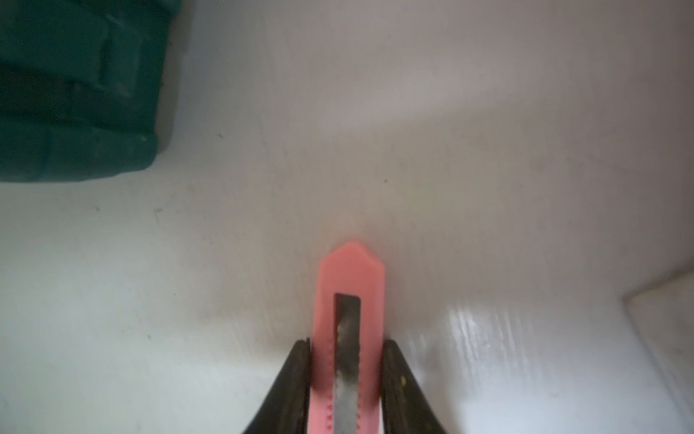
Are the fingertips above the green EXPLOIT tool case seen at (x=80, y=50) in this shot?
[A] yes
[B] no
B
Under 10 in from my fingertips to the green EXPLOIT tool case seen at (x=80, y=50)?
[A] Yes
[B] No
A
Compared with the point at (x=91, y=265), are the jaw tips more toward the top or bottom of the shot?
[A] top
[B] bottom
B
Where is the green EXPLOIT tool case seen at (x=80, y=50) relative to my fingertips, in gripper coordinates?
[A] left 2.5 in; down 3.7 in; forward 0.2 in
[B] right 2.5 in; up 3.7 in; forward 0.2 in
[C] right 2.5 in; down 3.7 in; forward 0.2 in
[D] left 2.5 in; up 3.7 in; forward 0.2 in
D
